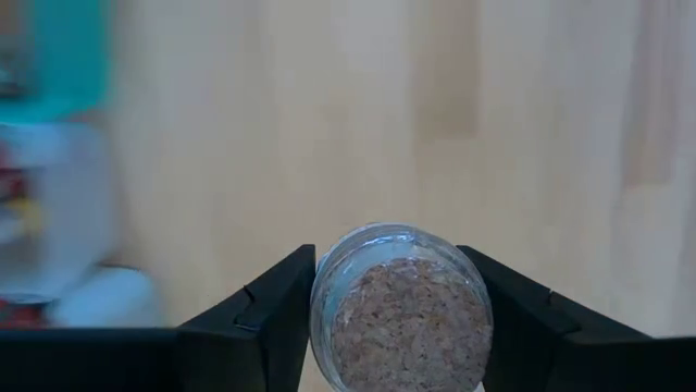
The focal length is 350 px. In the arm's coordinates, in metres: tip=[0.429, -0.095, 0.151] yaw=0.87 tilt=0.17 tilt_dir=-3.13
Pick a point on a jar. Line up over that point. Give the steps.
Jar: at (399, 288)
Spot straight below the gripper: (383, 261)
Offset right in the image ≈ 0.004 m
Offset up in the image ≈ 0.012 m, after correcting for the viewing angle (in raw pixels, the point is below the landing spot)
Image right, in the arm's axes = (cos(yaw), sin(yaw)) = (cos(0.87), sin(0.87)) = (0.645, 0.764)
Image up, in the arm's axes = (-sin(yaw), cos(yaw)) = (-0.764, 0.645)
Move = offset right × image right + offset up × image up = 0.004 × (0.645, 0.764) + 0.012 × (-0.764, 0.645) = (-0.007, 0.011) m
Goal = tip + move = (0.429, -0.095) + (-0.007, 0.011) = (0.422, -0.084) m
Distance to move = √((-0.007)² + 0.011²) = 0.013 m
Already lined up (within 0.02 m)? 0.013 < 0.02, so yes
